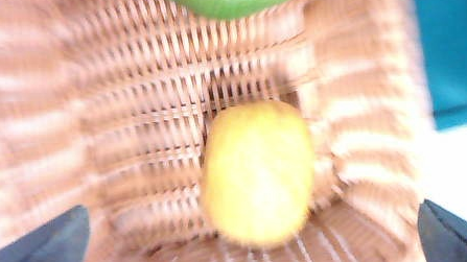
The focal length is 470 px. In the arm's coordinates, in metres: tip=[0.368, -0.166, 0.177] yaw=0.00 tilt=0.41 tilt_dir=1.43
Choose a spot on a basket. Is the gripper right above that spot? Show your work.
Basket: at (93, 80)
Spot straight below the gripper: (245, 176)
Error right in the picture ≈ -0.080 m
Error up in the picture ≈ 0.049 m
Picture right, in the arm's axes = (cos(yaw), sin(yaw)) = (cos(0.00), sin(0.00)) = (1.000, 0.000)
Picture up, in the arm's axes = (-sin(yaw), cos(yaw)) = (0.000, 1.000)
Move = error right × picture right + error up × picture up = -0.080 × (1.000, 0.000) + 0.049 × (0.000, 1.000) = (-0.080, 0.049) m
Target = tip + move = (0.368, -0.166) + (-0.080, 0.049) = (0.288, -0.117) m
Length of the move = √((-0.080)² + 0.049²) = 0.094 m
Lined up (within 0.02 m)? 0.094 ≥ 0.02, so no
